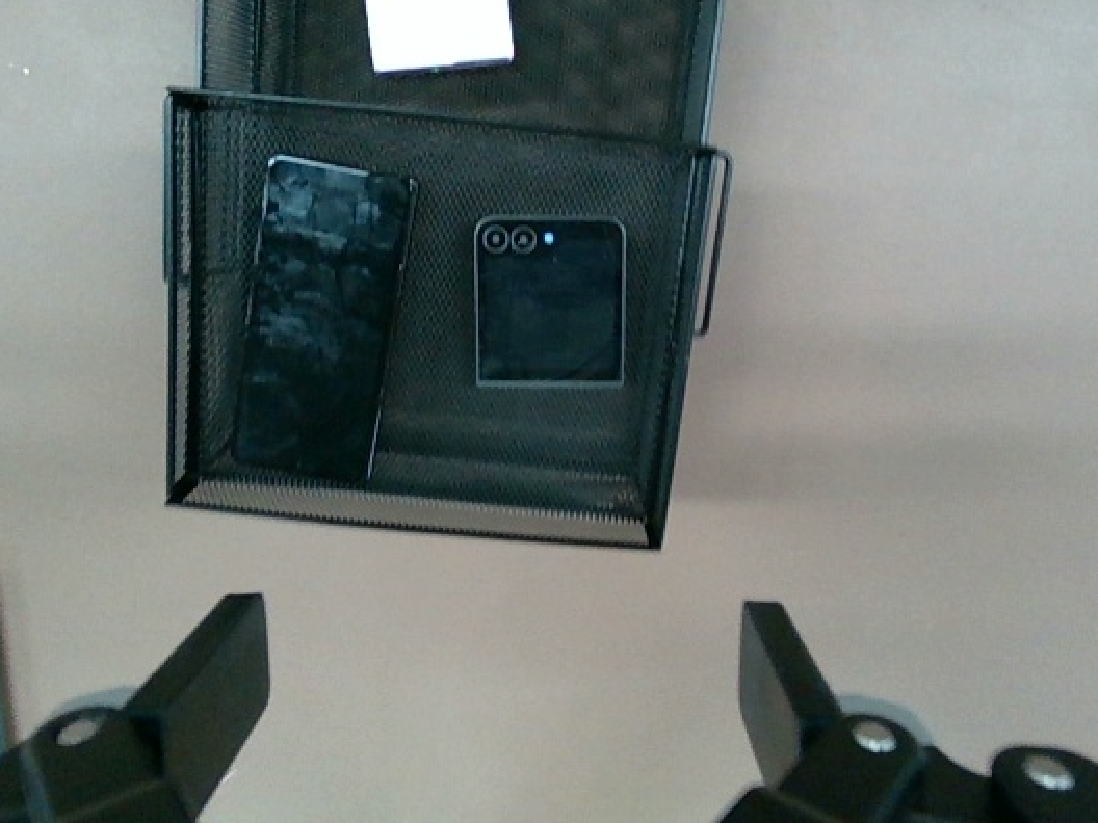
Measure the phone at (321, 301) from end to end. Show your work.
Real span ~ 15.2 cm
Endpoints: (294, 471), (343, 168)
Span in pixels = sqrt((343 - 294)**2 + (471 - 168)**2) = 307 px
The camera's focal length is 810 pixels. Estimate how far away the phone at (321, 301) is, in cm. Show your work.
Distance from the camera = focal length * real span / span in pixels = 810 * 15.2 / 307 = 40.1 cm
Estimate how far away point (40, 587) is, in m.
0.562
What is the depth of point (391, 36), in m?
0.417
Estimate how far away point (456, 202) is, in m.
0.395
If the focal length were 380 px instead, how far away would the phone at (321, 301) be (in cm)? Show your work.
Distance from the camera = focal length * real span / span in pixels = 380 * 15.2 / 307 = 18.8 cm
